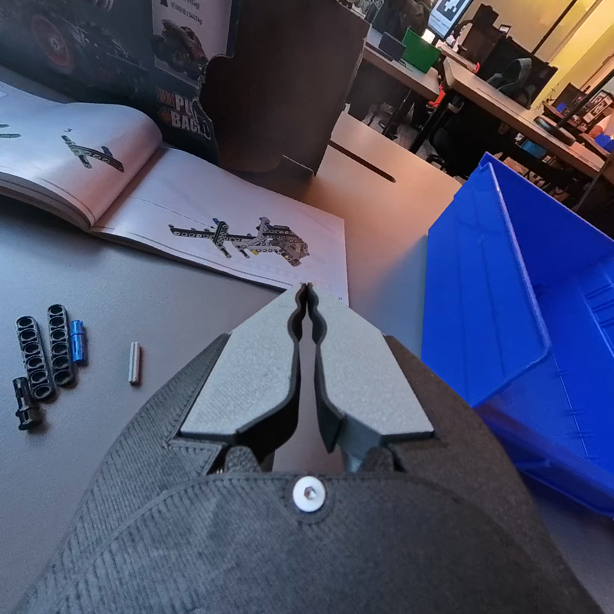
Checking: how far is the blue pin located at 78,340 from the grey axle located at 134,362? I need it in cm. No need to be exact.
3
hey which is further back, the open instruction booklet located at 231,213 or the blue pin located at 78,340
open instruction booklet
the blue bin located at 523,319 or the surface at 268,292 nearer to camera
blue bin located at 523,319
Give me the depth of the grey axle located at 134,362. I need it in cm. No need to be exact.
15
